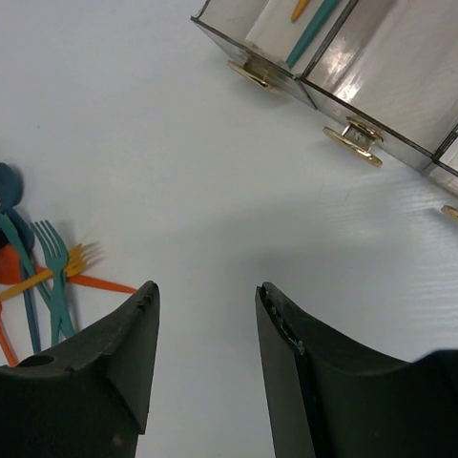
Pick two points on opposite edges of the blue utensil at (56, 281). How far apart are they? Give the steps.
Actual size ≈ 10.4 cm
Edges: (46, 220), (64, 328)
Size in the image = √((64 - 46)² + (328 - 220)²) = 109 px
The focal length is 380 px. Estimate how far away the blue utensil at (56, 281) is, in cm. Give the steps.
Depth = focal length × actual size / size in the image = 380 × 10.4 / 109 = 36.3 cm
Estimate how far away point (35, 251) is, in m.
0.37
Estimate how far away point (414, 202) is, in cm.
23.4
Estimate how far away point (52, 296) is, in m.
0.34
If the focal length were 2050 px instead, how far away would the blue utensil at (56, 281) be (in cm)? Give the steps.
Depth = focal length × actual size / size in the image = 2050 × 10.4 / 109 = 195.6 cm
